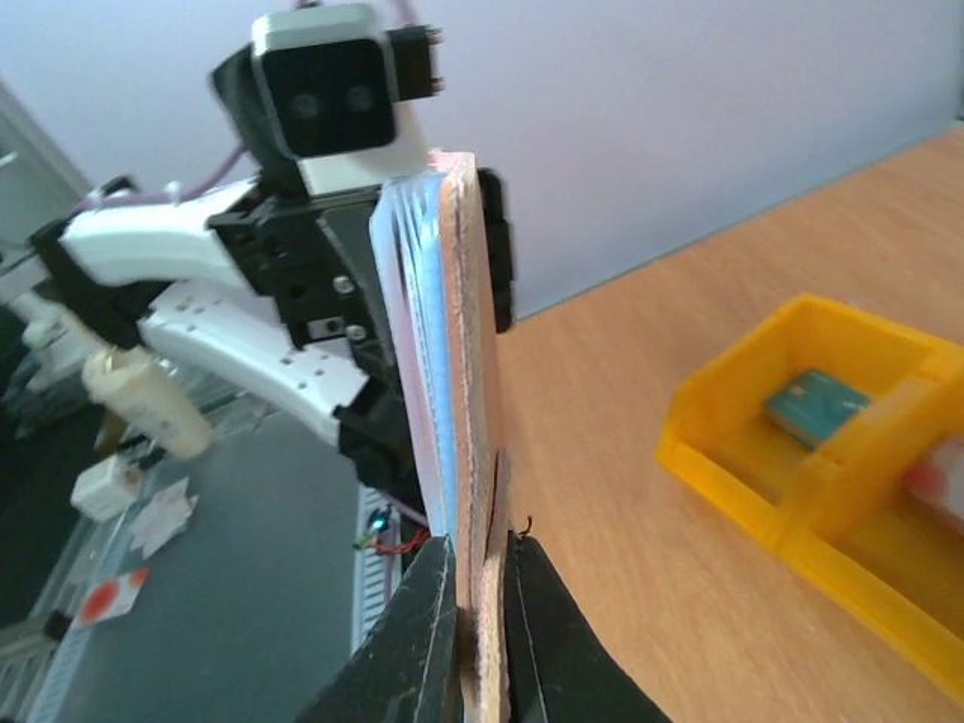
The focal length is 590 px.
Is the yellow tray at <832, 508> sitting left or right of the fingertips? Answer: Right
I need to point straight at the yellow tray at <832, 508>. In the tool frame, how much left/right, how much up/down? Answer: Right by 219 mm / down by 173 mm
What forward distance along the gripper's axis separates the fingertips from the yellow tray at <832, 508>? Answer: Around 221 mm
